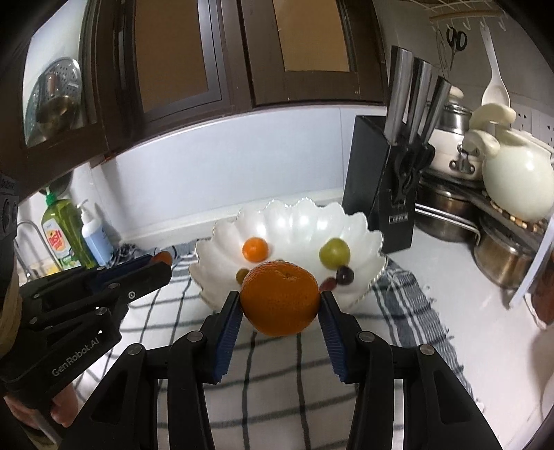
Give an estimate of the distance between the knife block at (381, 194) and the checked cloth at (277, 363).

Roughly 0.280 m in a straight line.

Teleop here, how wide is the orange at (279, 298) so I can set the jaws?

Looks like 0.044 m.

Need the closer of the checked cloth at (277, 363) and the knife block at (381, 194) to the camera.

The checked cloth is nearer.

